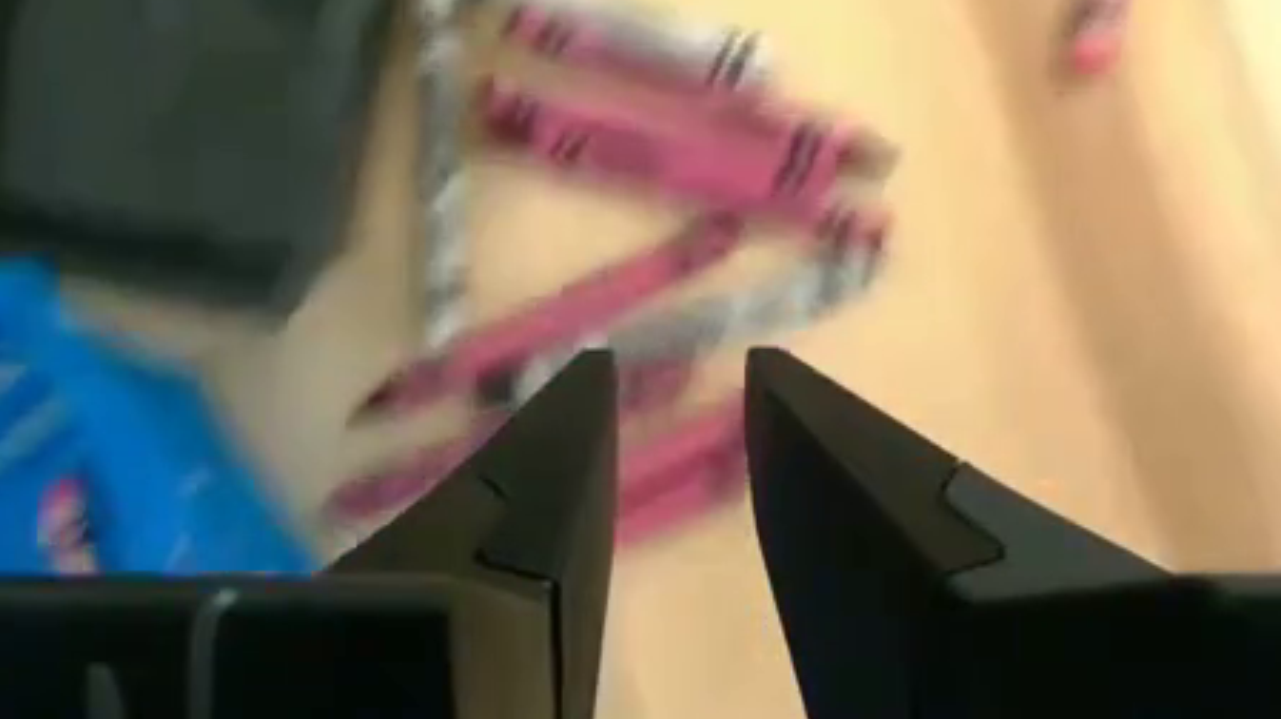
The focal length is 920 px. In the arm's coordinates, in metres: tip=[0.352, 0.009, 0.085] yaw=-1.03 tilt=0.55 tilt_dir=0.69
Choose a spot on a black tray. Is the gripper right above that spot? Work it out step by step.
Black tray: at (98, 118)
Going straight down, the gripper lands at: (695, 387)
Error right in the image ≈ -0.140 m
Error up in the image ≈ 0.062 m
Image right, in the arm's axes = (cos(yaw), sin(yaw)) = (cos(-1.03), sin(-1.03)) = (0.515, -0.857)
Image up, in the arm's axes = (-sin(yaw), cos(yaw)) = (0.857, 0.515)
Move = error right * image right + error up * image up = -0.140 * (0.515, -0.857) + 0.062 * (0.857, 0.515) = (-0.019, 0.152) m
New position = tip + move = (0.352, 0.009) + (-0.019, 0.152) = (0.333, 0.161) m
Length of the move = sqrt((-0.019)^2 + 0.152^2) = 0.153 m
Lined up (within 0.02 m)? 0.153 >= 0.02, so no
